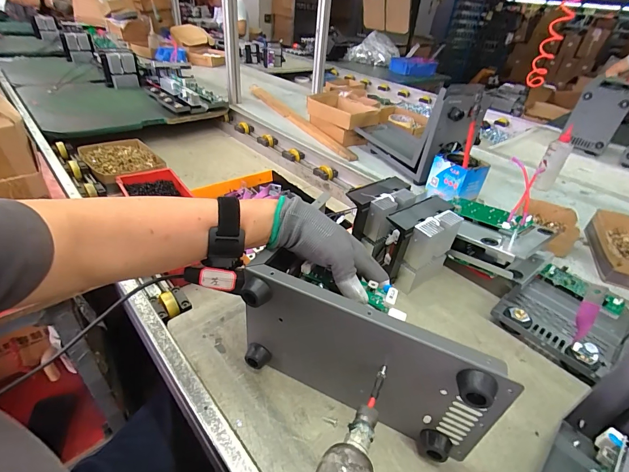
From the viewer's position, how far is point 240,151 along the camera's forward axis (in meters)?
1.139

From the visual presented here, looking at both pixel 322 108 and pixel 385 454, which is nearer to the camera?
pixel 385 454

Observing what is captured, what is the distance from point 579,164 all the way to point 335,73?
4.774ft

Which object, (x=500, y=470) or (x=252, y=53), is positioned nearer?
(x=500, y=470)

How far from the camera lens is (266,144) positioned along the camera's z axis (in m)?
1.106

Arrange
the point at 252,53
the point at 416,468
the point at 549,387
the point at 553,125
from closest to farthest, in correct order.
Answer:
1. the point at 416,468
2. the point at 549,387
3. the point at 553,125
4. the point at 252,53

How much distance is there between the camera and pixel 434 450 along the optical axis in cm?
32.9

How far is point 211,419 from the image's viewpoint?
0.355m

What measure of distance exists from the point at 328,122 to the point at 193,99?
1.606 feet

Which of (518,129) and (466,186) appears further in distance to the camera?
(518,129)

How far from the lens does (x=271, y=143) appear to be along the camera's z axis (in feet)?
3.636

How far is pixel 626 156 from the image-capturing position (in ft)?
3.763

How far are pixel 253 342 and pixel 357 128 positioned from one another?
78.7cm

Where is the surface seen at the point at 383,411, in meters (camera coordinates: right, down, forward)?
(0.075, 0.192, 0.359)

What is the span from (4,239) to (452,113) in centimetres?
79.6

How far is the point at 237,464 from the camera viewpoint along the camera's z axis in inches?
12.74

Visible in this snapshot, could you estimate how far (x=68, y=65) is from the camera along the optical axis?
58.47 inches

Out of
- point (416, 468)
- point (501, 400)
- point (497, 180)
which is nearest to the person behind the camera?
point (501, 400)

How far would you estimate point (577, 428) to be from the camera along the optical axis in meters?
0.362

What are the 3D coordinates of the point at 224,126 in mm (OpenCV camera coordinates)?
(-330, -401, 1204)

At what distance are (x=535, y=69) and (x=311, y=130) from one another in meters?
1.067

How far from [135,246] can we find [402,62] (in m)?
2.288

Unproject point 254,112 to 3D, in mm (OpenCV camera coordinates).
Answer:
(-228, -468, 1238)
